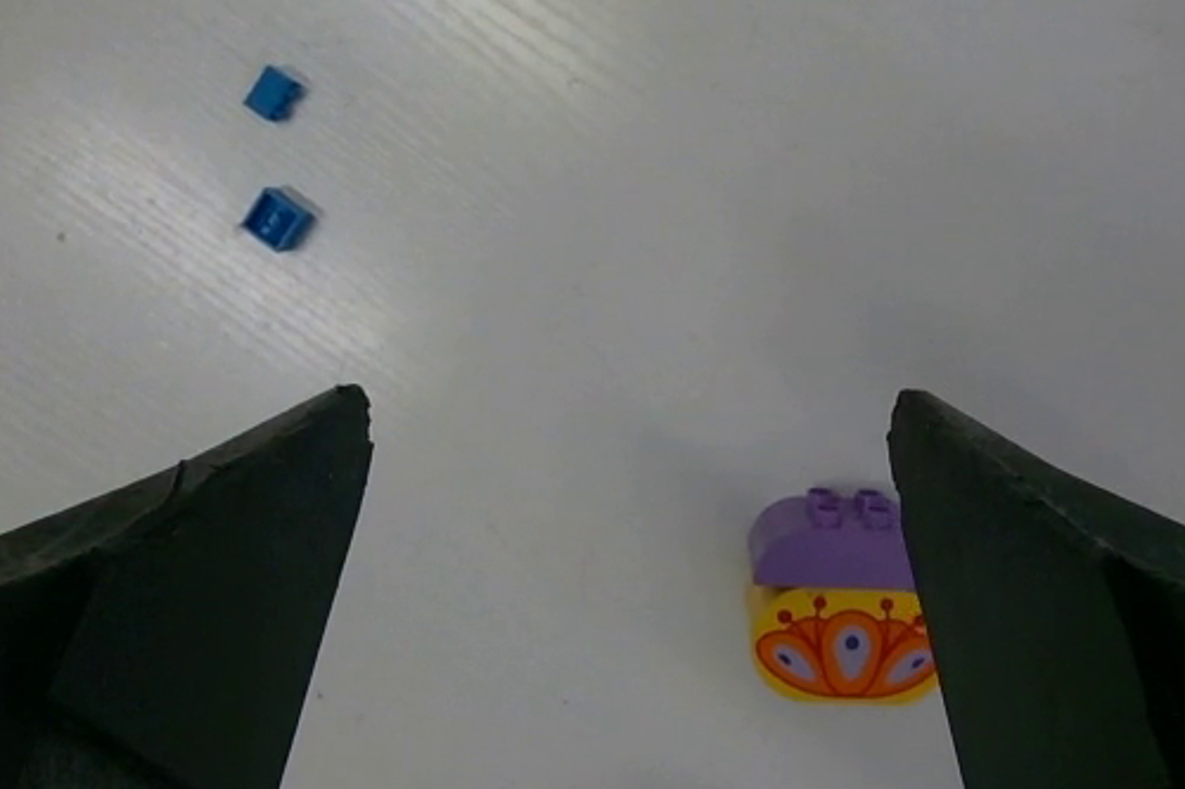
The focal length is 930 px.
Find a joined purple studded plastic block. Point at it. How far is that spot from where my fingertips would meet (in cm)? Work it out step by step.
Where the fingertips would meet: at (625, 409), depth ≈ 14.9 cm
Joined purple studded plastic block: at (821, 536), depth ≈ 29.0 cm
Ahead = object depth - fingertip depth = 29.0 - 14.9 = 14.1 cm
Right of the fingertips ≈ 5.6 cm
Down from the fingertips ≈ 5.7 cm
Total distance = sqrt(ahead^2 + right^2 + down^2) = sqrt(14.1^2 + 5.6^2 + 5.7^2) = 16.2 cm
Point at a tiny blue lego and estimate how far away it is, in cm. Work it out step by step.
Position in the image: (278, 216)
Edges: (254, 202), (303, 235)
Span in pixels = sqrt((303 - 254)^2 + (235 - 202)^2) = 59 px
Actual span ≈ 1.9 cm
Distance = focal length * actual span / span in pixels = 930 * 1.9 / 59 = 29.9 cm
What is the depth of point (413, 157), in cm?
31.2
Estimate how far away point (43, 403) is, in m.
0.325
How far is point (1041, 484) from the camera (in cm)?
10.0
